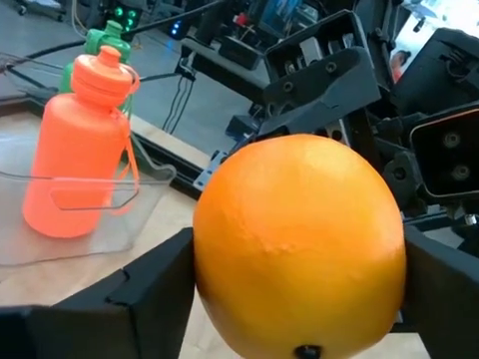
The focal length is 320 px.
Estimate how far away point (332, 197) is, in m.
0.084
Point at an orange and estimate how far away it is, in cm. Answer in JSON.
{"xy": [298, 237], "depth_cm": 8.1}
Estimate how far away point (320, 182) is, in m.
0.085
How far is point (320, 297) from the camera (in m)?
0.080
